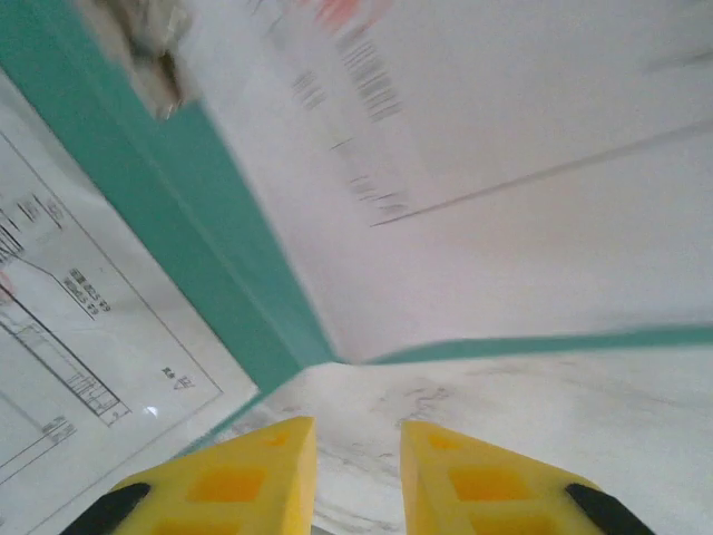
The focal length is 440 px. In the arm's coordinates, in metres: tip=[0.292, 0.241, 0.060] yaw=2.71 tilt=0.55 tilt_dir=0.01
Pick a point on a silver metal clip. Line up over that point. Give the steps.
Silver metal clip: at (150, 46)
Going straight down, the gripper lands at: (441, 307)
Gap right in the image: about -0.091 m
Gap up in the image: about 0.062 m
Image right, in the arm's axes = (cos(yaw), sin(yaw)) = (cos(2.71), sin(2.71)) = (-0.908, 0.418)
Image up, in the arm's axes = (-sin(yaw), cos(yaw)) = (-0.418, -0.908)
Move = gap right * image right + gap up * image up = -0.091 * (-0.908, 0.418) + 0.062 * (-0.418, -0.908) = (0.057, -0.094) m
Target = tip + move = (0.292, 0.241) + (0.057, -0.094) = (0.349, 0.147) m
Distance to move = sqrt(0.057^2 + (-0.094)^2) = 0.110 m
Already lined up (within 0.02 m)? 0.110 >= 0.02, so no
